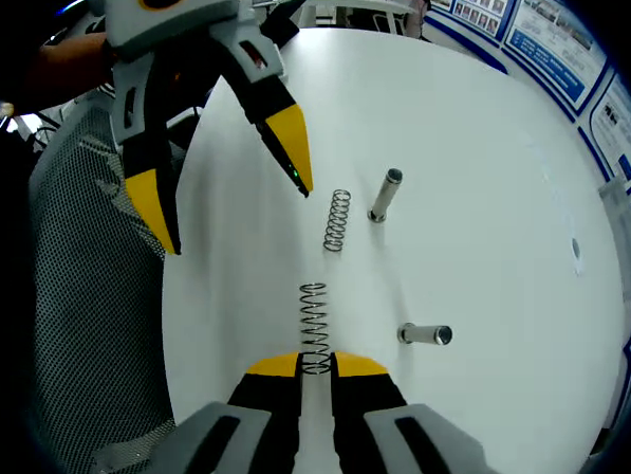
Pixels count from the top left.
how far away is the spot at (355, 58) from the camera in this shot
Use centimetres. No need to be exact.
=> 32 centimetres
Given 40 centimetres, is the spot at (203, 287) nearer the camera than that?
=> Yes
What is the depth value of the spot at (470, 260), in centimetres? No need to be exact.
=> 17 centimetres
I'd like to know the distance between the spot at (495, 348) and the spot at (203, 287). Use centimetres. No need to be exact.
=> 28 centimetres
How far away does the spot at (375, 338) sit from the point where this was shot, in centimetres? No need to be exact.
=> 15 centimetres
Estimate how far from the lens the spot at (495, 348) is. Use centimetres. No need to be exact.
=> 14 centimetres
